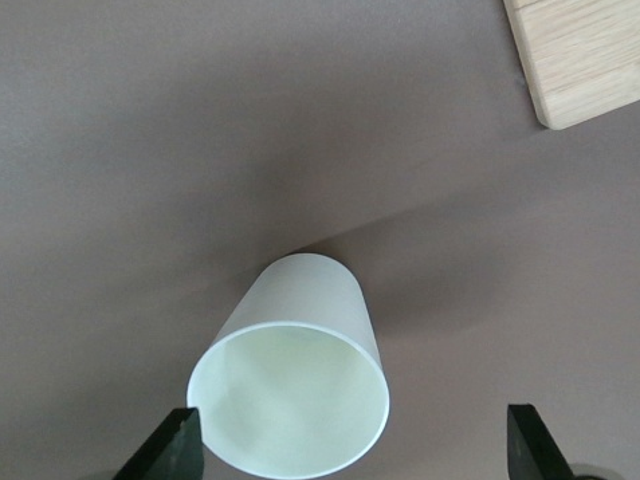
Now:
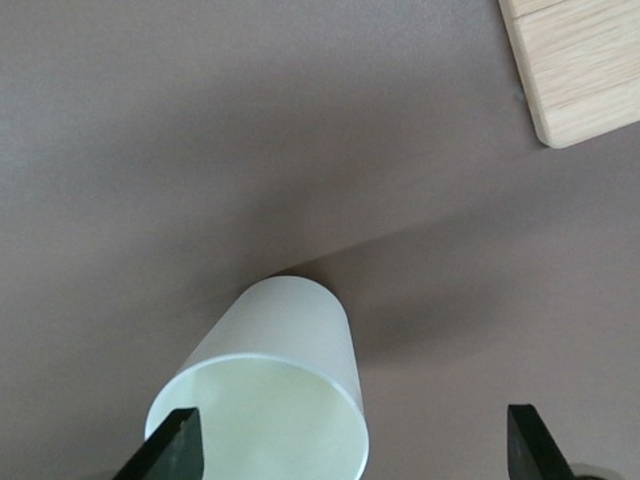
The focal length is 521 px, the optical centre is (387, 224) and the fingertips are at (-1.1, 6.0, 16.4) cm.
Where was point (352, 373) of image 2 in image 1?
[370, 340]
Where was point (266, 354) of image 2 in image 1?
[291, 323]
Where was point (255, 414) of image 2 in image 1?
[281, 381]
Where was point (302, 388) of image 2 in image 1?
[322, 356]
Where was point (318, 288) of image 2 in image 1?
[335, 264]
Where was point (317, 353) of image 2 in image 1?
[341, 321]
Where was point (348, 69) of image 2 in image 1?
[359, 57]
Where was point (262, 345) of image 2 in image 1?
[286, 316]
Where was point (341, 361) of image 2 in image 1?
[359, 329]
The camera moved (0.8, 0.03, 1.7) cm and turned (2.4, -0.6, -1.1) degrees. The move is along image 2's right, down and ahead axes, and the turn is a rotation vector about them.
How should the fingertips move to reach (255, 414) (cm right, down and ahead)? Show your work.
Same point in image 1: (281, 381)
Lens distortion: small
Without the rotation = (281, 381) rotated by (-2.4, 0.6, 1.1) degrees = (282, 403)
Disparity in x = 282 - 255 = 27 px
Pixels from centre = 282 - 387 = -105 px
Depth = (focal length * move right - pixels from centre * move ahead) / disparity = (521 * 0.8 - (-105) * 1.7) / 27 = (416.8 - (-178.5)) / 27 = 595.3 / 27 = 22.0 cm
Right of the camera = (x - centre x) * depth / focal length = (255 - 387) * 22.0 / 521 = -5.6 cm
Down from the camera = (y - centre y) * depth / focal length = (414 - 224) * 22.0 / 521 = 8.0 cm
From the fingertips = (right, down, depth) - fingertips = (-5.6, 8.0, 22.0) - (-1.1, 6.0, 16.4) = (-4.5, 2.0, 5.6) cm
Would the fingertips close on that exact spot? no
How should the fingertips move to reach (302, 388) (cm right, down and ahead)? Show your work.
Same point in image 1: (322, 356)
Lens distortion: small
Without the rotation = (322, 356) rotated by (-2.4, 0.6, 1.1) degrees = (324, 378)
Disparity in x = 324 - 302 = 22 px
Pixels from centre = 324 - 387 = -63 px
Depth = (focal length * move right - pixels from centre * move ahead) / disparity = (521 * 0.8 - (-63) * 1.7) / 22 = (416.8 - (-107.1)) / 22 = 523.9 / 22 = 23.8 cm
Right of the camera = (x - centre x) * depth / focal length = (302 - 387) * 23.8 / 521 = -3.9 cm
Down from the camera = (y - centre y) * depth / focal length = (388 - 224) * 23.8 / 521 = 7.5 cm
From the fingertips = (right, down, depth) - fingertips = (-3.9, 7.5, 23.8) - (-1.1, 6.0, 16.4) = (-2.8, 1.5, 7.4) cm
Would the fingertips close on that exact spot? no
